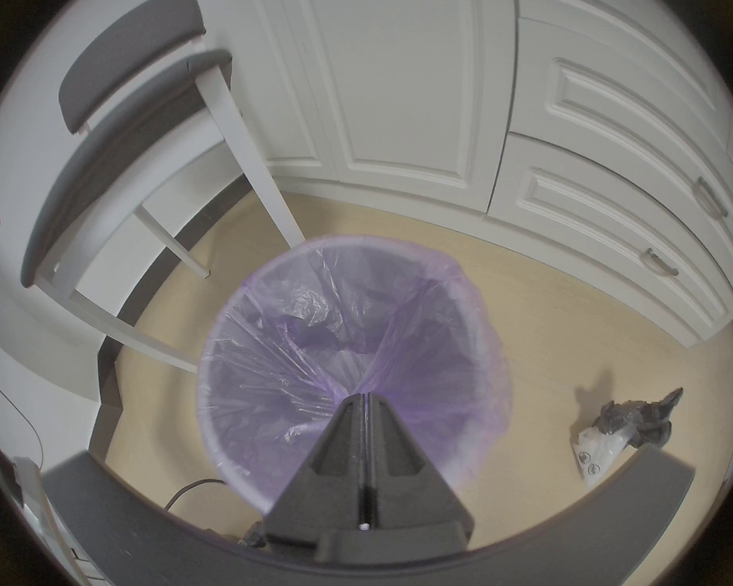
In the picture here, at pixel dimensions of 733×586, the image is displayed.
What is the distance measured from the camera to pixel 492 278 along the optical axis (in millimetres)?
401

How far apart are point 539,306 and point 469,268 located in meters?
0.172

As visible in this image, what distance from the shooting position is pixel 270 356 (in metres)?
0.177

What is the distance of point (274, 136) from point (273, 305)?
2.006 feet

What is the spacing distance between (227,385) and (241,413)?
30 millimetres

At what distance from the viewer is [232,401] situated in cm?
14.0

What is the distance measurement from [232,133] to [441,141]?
13.46 inches

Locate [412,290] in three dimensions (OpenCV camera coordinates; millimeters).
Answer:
(35, -2, 152)

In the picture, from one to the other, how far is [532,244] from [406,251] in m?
0.406

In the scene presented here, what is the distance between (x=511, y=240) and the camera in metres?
0.402

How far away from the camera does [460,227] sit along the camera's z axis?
46.3cm

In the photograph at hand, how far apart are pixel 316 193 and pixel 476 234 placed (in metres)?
0.534

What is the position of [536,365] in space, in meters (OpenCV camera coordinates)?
(0.312, 0.133, 0.296)

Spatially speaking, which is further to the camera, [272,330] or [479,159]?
[479,159]

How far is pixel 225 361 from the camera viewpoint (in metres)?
0.159

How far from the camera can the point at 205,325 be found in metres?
0.476

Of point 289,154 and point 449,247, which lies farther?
point 289,154

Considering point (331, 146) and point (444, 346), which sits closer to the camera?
point (444, 346)

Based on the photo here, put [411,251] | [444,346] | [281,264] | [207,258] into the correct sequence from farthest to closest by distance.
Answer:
1. [207,258]
2. [281,264]
3. [411,251]
4. [444,346]

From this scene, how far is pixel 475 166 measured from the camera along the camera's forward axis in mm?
318

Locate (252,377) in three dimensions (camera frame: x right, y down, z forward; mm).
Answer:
(-101, 76, 159)

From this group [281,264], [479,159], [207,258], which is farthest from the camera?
[207,258]

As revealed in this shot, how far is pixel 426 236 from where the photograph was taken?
49.2 centimetres
